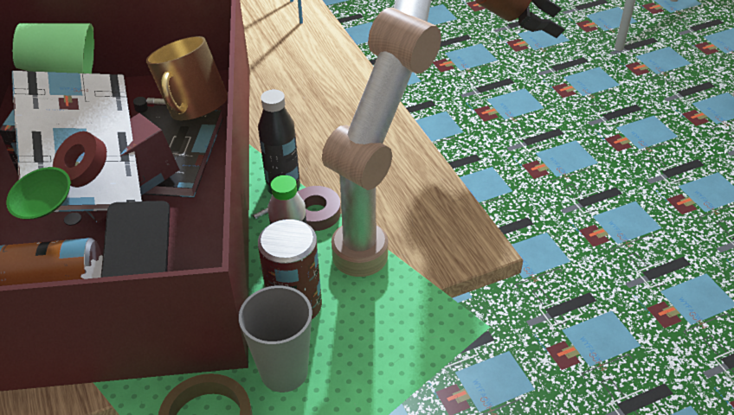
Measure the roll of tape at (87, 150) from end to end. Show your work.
Actual size ≈ 5.6 cm
Opposite edges: (66, 172), (99, 139)
Apparent size = √((99 − 66)² + (172 − 139)²) = 47 px
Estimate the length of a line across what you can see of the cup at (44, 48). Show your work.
Actual size ≈ 12.0 cm
Opposite edges: (13, 48), (93, 48)
Apparent size = 93 − 13 = 80 px
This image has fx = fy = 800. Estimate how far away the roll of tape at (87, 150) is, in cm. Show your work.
Depth = focal length × actual size ÷ apparent size = 800 × 5.6 ÷ 47 = 95.3 cm
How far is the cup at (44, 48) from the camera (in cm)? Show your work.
Depth = focal length × actual size ÷ apparent size = 800 × 12.0 ÷ 80 = 120.0 cm
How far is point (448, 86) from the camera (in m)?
2.360
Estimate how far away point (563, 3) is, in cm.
268.4
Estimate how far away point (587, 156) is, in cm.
212.8
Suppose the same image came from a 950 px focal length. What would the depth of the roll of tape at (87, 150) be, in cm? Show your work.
Depth = focal length × actual size ÷ apparent size = 950 × 5.6 ÷ 47 = 113.2 cm
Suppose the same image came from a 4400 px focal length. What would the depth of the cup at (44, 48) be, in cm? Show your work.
Depth = focal length × actual size ÷ apparent size = 4400 × 12.0 ÷ 80 = 660.0 cm
